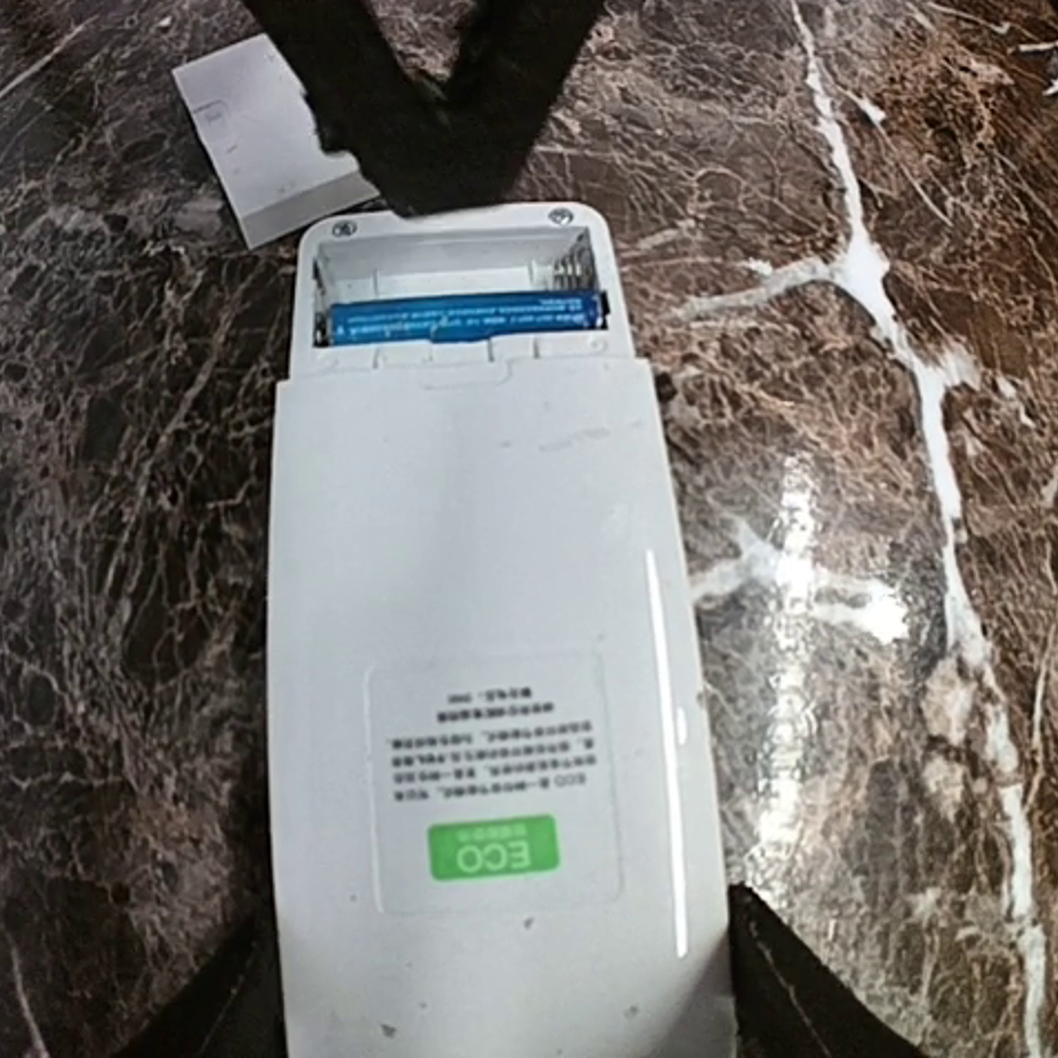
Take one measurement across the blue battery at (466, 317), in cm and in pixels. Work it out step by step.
True size ~ 4.2 cm
Endpoints: (328, 325), (603, 310)
Apparent size = sqrt((603 - 328)**2 + (325 - 310)**2) = 275 px
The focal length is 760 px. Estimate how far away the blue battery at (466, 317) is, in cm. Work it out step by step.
Distance = focal length * true size / apparent size = 760 * 4.2 / 275 = 11.6 cm
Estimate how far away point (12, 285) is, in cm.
12.9
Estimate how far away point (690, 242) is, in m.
0.135
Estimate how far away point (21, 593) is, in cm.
11.0
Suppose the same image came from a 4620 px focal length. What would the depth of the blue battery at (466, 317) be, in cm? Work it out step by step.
Distance = focal length * true size / apparent size = 4620 * 4.2 / 275 = 70.6 cm
